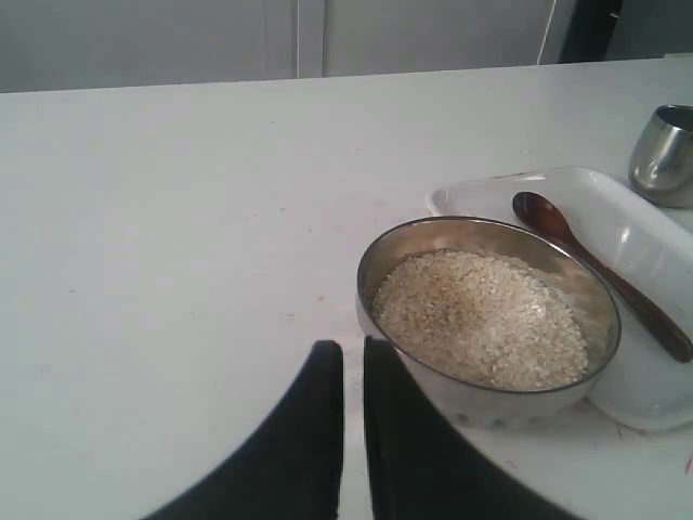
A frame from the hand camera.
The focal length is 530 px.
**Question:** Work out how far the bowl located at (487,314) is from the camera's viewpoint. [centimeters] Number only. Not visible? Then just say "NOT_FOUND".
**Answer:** 38

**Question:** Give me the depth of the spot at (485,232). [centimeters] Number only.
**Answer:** 41

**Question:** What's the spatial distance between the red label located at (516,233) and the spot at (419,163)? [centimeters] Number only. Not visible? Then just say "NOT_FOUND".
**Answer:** NOT_FOUND

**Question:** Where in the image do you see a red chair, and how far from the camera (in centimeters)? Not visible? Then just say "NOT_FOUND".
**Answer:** NOT_FOUND

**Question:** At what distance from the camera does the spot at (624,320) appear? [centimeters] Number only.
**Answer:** 42

